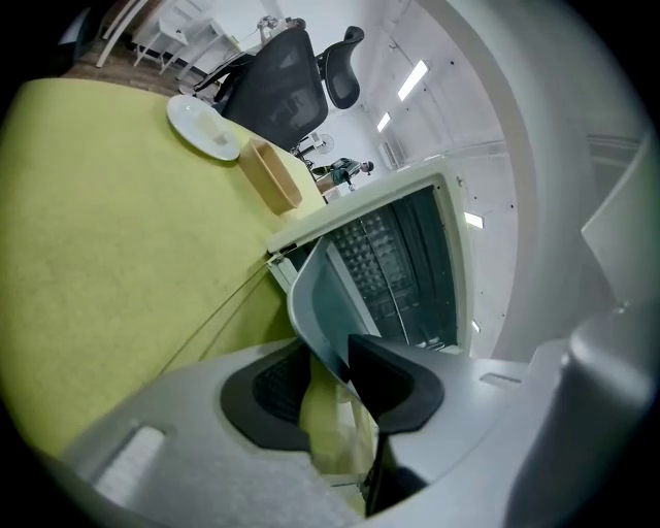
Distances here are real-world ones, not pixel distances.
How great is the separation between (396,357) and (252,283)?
178mm

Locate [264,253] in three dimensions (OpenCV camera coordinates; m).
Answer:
(-0.099, -0.015, 0.234)

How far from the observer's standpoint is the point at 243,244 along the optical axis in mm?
199

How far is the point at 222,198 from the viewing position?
186mm

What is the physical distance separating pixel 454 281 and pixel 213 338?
0.309 metres

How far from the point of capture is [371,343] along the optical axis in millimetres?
89

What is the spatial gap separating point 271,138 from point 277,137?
0.036m

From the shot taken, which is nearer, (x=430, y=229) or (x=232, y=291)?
(x=232, y=291)

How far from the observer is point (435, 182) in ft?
0.492

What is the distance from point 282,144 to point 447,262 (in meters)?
0.700

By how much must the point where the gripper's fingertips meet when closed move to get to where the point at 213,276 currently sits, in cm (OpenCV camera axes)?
(-12.6, -3.8, 3.0)

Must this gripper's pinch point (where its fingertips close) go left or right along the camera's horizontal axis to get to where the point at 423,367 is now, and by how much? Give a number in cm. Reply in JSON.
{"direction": "right", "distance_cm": 3.6}

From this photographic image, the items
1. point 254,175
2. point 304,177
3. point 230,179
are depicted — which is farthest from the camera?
point 304,177

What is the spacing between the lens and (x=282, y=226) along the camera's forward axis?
1.046 feet

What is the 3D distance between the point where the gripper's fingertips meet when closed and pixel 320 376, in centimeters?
17.2

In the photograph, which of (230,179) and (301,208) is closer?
(230,179)

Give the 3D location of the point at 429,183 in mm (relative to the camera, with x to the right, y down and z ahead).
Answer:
(118, -93, 152)

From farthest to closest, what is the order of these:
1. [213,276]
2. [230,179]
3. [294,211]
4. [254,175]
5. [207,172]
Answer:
[294,211]
[254,175]
[230,179]
[207,172]
[213,276]

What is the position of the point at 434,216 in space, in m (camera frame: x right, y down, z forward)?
(0.144, -0.063, 0.183)

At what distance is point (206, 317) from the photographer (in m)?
0.117

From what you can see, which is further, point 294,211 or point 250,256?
point 294,211

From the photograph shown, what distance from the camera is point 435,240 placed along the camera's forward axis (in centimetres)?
20.6

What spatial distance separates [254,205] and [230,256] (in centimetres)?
12.5

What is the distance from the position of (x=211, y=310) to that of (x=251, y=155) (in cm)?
26.6

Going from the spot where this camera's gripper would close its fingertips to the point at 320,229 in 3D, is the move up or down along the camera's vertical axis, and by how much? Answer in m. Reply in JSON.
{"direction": "up", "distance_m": 0.094}

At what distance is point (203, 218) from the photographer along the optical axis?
0.149 metres

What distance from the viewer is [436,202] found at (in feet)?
0.544
